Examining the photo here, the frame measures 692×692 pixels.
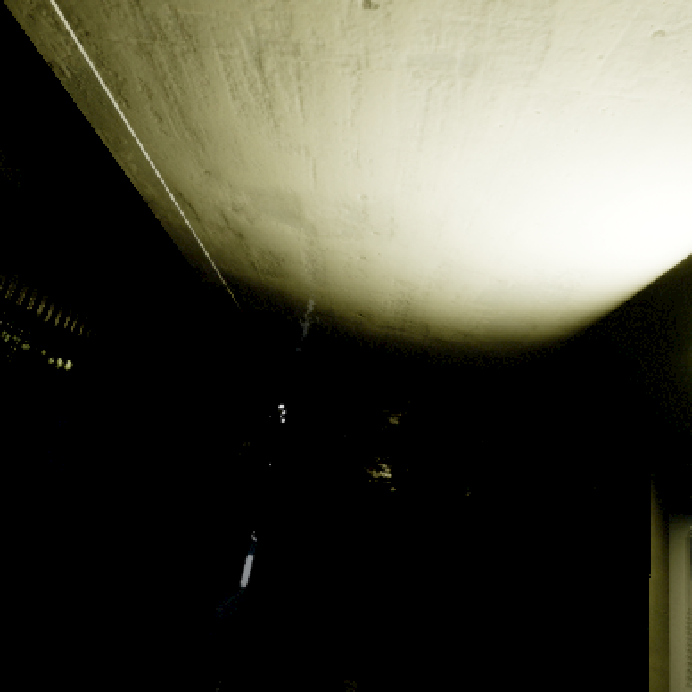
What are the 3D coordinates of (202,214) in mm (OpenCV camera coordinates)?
(-1104, -1023, 4222)

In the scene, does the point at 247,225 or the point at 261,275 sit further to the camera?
the point at 261,275

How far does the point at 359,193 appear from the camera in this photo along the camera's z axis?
3.45 metres

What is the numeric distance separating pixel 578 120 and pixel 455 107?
0.53 m

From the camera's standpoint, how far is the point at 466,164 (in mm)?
2952

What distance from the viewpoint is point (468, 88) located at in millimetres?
2386

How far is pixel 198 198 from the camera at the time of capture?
3.96 metres

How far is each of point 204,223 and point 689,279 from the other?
3.39 m

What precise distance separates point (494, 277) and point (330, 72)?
2.31 m

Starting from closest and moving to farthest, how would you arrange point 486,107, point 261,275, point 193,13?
point 193,13
point 486,107
point 261,275

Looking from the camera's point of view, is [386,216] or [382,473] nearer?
[386,216]

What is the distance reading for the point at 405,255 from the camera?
167 inches

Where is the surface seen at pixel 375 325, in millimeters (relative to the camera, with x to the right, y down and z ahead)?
(304, -259, 6132)

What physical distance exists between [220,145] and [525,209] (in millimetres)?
1815

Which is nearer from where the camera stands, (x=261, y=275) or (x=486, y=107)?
(x=486, y=107)

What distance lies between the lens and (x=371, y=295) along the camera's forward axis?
5.22 meters

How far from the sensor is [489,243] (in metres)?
3.78

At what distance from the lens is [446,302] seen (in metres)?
5.01

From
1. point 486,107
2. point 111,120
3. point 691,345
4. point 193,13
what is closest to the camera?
point 193,13

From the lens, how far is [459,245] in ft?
12.8

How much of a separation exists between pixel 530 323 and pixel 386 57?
10.9 feet

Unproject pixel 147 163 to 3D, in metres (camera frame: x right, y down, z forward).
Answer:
(-1.32, -1.22, 3.56)

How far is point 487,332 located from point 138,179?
11.4ft
